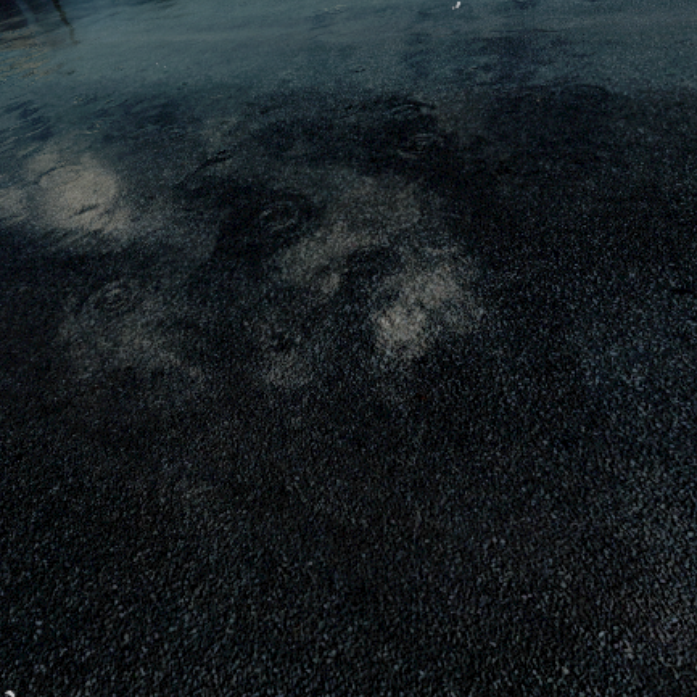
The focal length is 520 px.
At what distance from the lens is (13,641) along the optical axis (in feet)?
4.46

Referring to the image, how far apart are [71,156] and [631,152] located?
3.41 m

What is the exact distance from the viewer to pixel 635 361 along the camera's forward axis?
1603 mm

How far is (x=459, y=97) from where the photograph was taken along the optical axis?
302cm

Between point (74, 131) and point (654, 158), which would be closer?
point (654, 158)

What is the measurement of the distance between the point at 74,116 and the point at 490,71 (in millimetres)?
3204

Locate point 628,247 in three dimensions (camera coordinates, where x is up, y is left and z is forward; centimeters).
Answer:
(39, -105, 193)

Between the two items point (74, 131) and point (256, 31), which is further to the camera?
point (256, 31)

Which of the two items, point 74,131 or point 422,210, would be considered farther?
point 74,131

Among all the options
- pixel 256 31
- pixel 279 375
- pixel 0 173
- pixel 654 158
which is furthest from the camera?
pixel 256 31

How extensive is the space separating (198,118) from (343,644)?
3.37 m

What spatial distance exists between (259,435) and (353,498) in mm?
370

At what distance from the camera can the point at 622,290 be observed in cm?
180

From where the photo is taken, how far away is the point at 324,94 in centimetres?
339

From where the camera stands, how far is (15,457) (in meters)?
1.74

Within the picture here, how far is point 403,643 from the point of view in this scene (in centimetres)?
122

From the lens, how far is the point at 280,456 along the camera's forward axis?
1.58 metres

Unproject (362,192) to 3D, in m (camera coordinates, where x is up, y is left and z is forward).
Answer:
(0.78, -0.07, 2.48)

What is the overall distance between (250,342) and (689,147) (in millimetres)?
2141

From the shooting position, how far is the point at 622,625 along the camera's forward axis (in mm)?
1181

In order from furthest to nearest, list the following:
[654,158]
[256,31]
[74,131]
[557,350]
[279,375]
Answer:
[256,31] → [74,131] → [654,158] → [279,375] → [557,350]

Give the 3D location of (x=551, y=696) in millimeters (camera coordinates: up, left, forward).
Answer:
(-691, -406, 1124)

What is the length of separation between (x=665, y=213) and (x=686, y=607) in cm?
147
